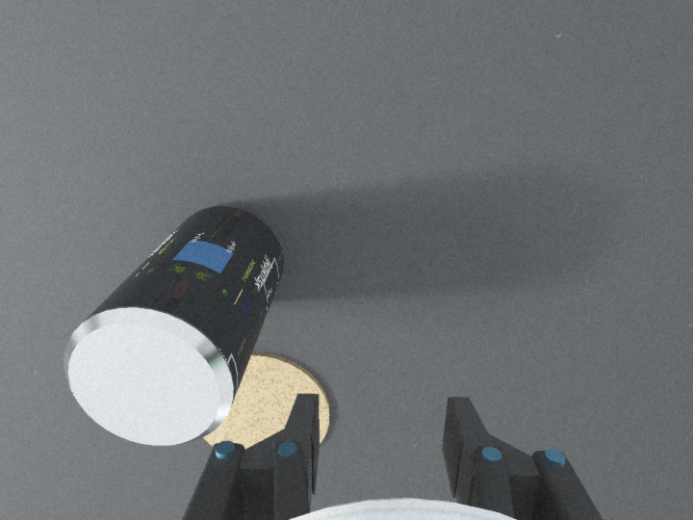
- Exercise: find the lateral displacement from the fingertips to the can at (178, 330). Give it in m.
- 0.071 m to the left to line up with the can at (178, 330).
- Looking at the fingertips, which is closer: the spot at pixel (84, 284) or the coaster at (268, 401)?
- Should be the coaster at (268, 401).
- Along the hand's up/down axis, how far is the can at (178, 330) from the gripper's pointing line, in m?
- Offset is 0.009 m up.
